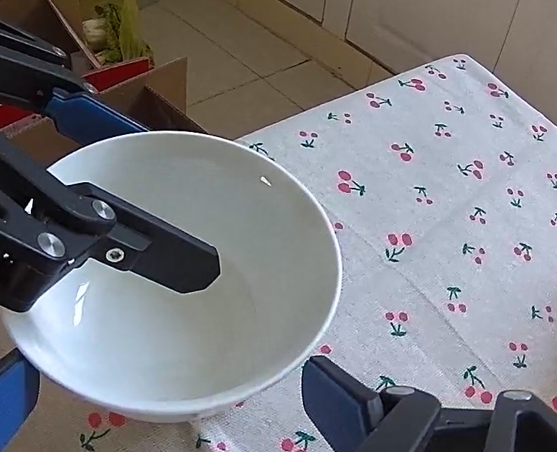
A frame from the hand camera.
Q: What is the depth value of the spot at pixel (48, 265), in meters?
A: 0.105
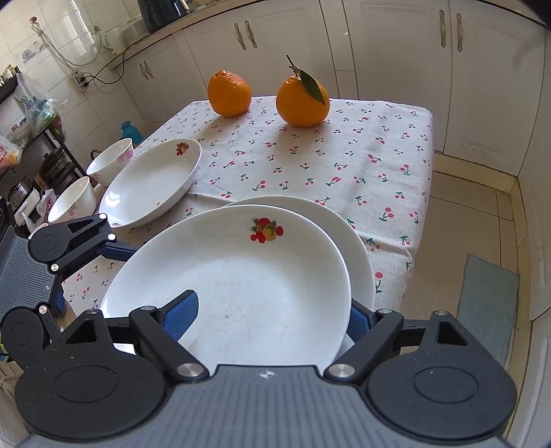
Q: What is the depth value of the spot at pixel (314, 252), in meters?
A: 0.153
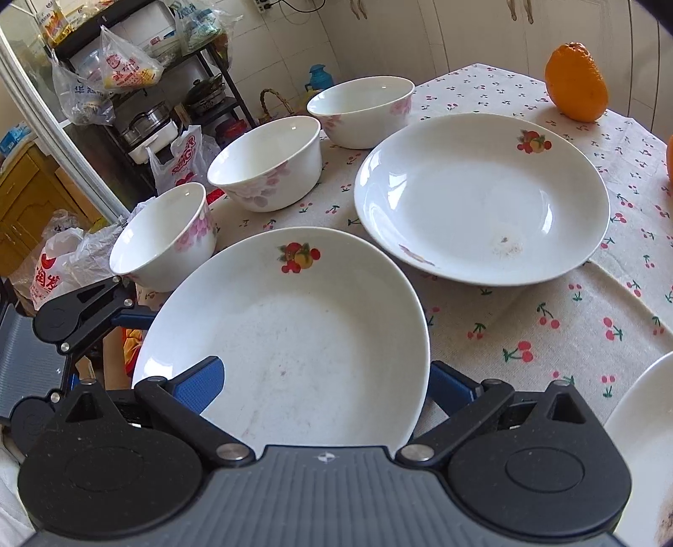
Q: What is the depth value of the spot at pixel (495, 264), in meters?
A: 0.172
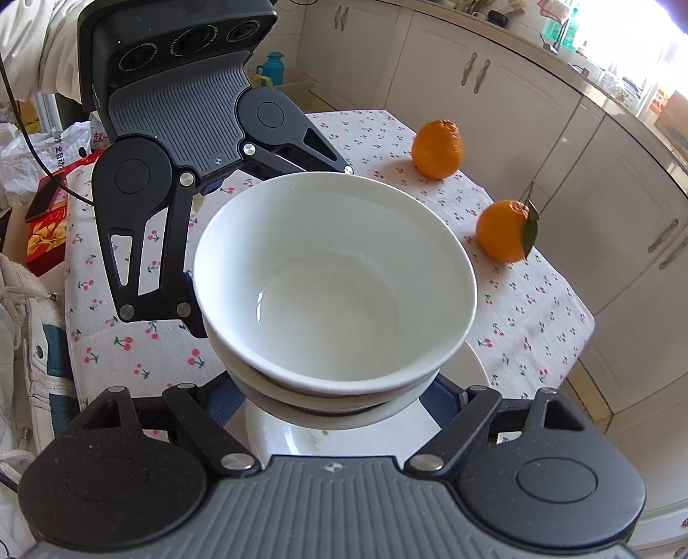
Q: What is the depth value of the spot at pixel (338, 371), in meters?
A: 0.123
